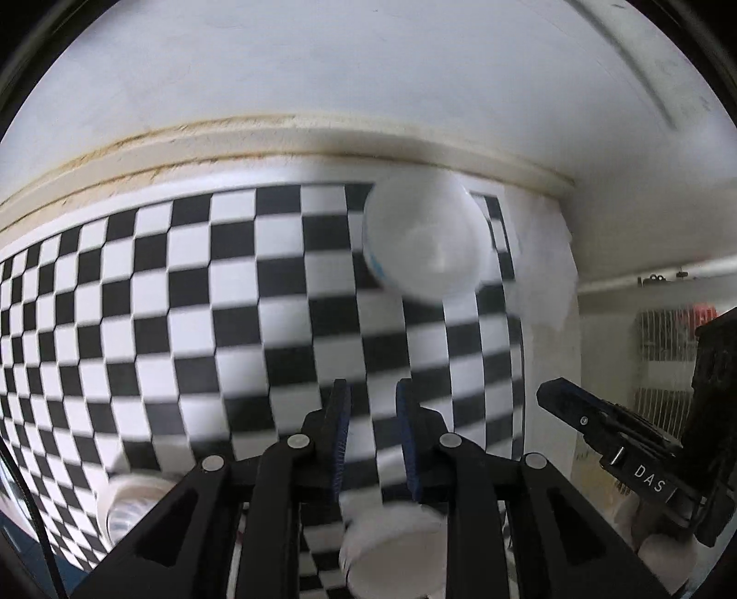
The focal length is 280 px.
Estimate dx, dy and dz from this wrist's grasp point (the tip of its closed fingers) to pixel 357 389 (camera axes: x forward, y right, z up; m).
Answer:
(0.106, -0.011, -0.032)

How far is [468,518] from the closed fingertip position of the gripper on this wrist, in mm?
87

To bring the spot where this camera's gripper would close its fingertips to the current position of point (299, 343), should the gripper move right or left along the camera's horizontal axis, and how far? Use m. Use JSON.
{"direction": "left", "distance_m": 0.059}

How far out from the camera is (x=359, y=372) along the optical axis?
0.781 feet

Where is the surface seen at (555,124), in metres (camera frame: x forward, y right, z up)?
(0.188, 0.184, 0.186)

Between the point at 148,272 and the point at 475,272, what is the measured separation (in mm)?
282

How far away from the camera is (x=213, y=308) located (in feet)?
0.679

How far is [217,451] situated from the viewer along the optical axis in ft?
0.645

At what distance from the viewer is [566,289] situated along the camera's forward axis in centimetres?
29.7

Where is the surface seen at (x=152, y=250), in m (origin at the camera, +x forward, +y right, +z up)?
(0.192, -0.195, 0.054)

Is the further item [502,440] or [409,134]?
[502,440]

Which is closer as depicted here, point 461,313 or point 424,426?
point 424,426

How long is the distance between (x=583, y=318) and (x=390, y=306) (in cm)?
41.2

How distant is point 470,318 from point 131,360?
32.9cm

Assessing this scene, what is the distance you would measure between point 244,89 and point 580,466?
765 mm

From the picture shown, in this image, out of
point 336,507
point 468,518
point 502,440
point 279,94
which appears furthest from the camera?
point 502,440

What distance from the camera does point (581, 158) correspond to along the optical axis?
23.6 cm

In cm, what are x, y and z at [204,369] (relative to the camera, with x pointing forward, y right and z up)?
(20.1, -13.8, -4.8)

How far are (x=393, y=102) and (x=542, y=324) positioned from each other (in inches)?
11.68

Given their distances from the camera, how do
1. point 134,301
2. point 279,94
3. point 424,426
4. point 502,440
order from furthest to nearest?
point 502,440, point 134,301, point 279,94, point 424,426

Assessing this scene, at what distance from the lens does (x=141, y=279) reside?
187 millimetres

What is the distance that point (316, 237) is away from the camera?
0.236 m

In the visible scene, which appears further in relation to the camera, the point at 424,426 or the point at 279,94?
the point at 279,94

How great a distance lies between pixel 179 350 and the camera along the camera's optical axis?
195 mm

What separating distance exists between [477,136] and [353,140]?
0.127 meters

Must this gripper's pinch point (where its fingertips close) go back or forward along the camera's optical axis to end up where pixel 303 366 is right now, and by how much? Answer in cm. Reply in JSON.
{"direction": "forward", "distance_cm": 9.4}

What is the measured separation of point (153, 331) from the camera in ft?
0.619
